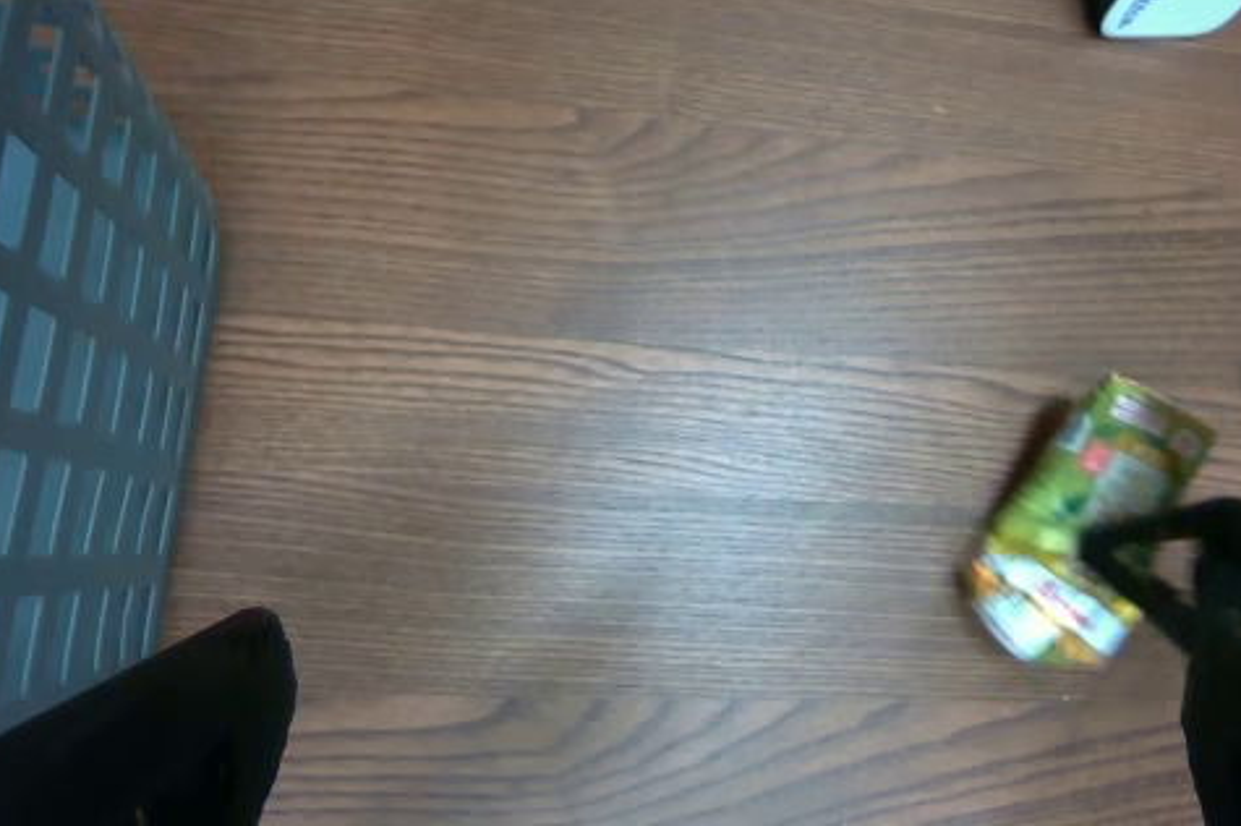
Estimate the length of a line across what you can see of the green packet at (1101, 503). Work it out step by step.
Real size ≈ 14.0 cm
Opposite edges: (1021, 657), (1157, 396)
Size in the image = √((1157 − 1021)² + (657 − 396)²) = 294 px
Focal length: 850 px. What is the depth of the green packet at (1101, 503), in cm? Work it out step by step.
Depth = focal length × real size ÷ size in the image = 850 × 14.0 ÷ 294 = 40.5 cm
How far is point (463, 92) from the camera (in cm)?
42.4
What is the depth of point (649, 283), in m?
0.42
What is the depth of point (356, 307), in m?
0.39
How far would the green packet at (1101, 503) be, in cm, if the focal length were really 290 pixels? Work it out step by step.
Depth = focal length × real size ÷ size in the image = 290 × 14.0 ÷ 294 = 13.8 cm
